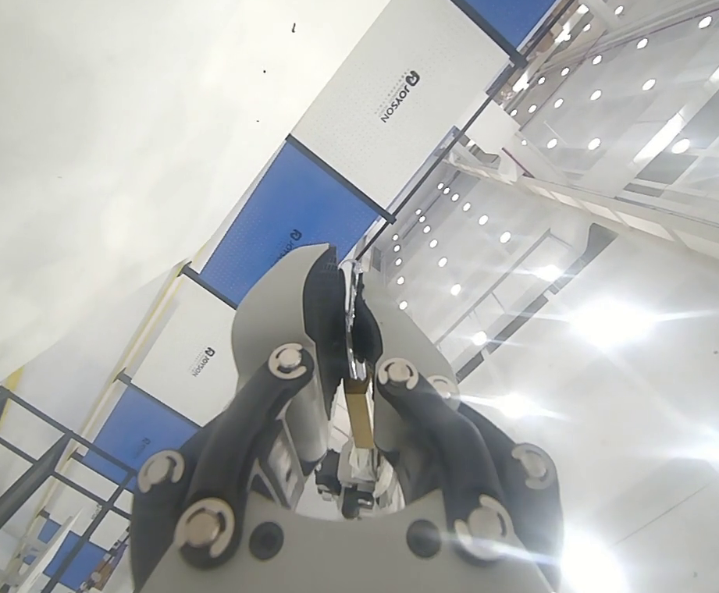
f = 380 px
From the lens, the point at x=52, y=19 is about 101 mm away.
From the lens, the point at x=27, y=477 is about 1682 mm away.
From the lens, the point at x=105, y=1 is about 112 mm away.
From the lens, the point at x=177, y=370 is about 3975 mm away.
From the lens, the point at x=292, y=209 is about 3183 mm away.
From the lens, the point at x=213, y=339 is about 3785 mm away.
